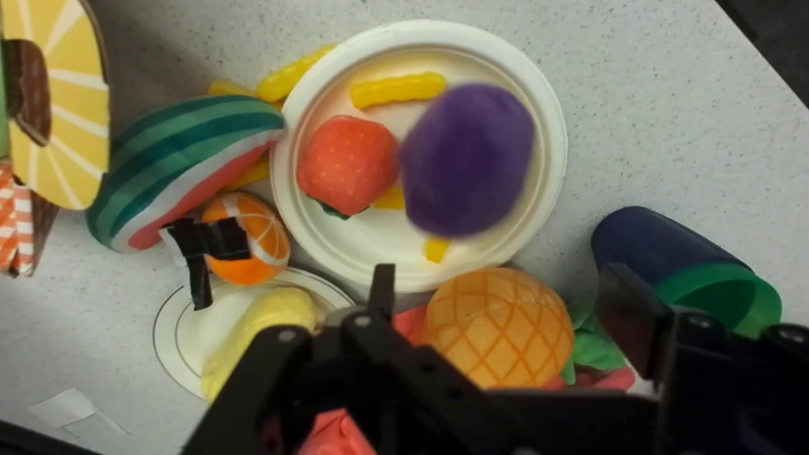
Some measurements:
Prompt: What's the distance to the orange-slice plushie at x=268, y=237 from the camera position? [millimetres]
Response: 264

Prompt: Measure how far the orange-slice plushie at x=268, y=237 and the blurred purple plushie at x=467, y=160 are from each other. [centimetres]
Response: 11.9

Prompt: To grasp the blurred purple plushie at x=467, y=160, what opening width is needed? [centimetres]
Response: 7.7

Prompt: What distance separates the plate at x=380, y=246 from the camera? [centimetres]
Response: 31.6

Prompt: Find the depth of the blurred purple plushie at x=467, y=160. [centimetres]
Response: 24.9

